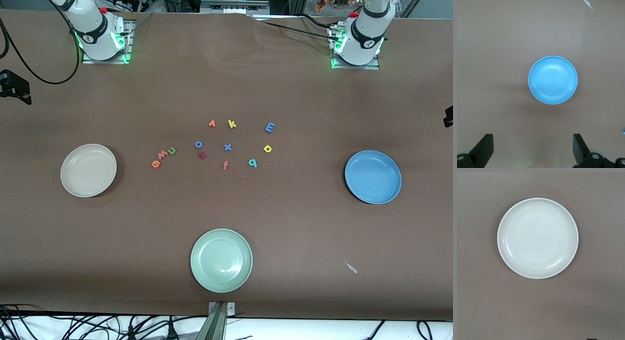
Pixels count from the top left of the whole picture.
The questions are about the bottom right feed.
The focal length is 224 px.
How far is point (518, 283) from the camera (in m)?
0.598
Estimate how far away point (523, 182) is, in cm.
53.5
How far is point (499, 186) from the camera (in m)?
0.538
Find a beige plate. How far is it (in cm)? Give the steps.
Pixel: (538, 238)
Opposite edges: (497, 238), (579, 238)
Apparent size = 579 - 497 = 82 px
Actual size ≈ 20.4 cm
Depth = focal length * actual size / apparent size = 224 * 20.4 / 82 = 55.7 cm
